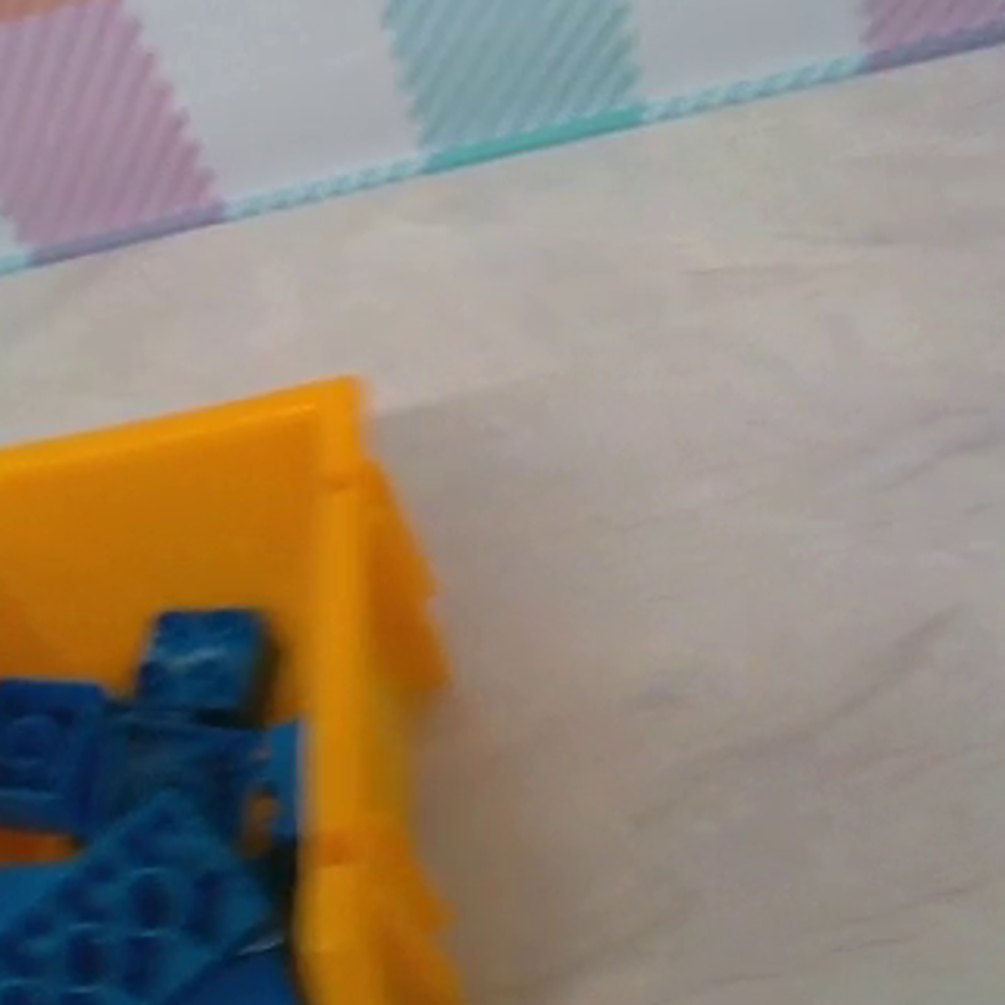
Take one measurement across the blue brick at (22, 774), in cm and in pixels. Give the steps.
Physical size ~ 3.4 cm
Endpoints: (15, 825), (35, 683)
Size in the image = sqrt((35 - 15)**2 + (825 - 683)**2) = 143 px
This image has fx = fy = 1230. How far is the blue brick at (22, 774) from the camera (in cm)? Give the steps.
Distance = focal length * physical size / size in the image = 1230 * 3.4 / 143 = 29.2 cm
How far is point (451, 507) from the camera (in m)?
0.361
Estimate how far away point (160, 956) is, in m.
0.243
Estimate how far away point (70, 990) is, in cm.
23.8
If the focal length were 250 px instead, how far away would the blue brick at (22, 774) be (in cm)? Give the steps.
Distance = focal length * physical size / size in the image = 250 * 3.4 / 143 = 5.9 cm
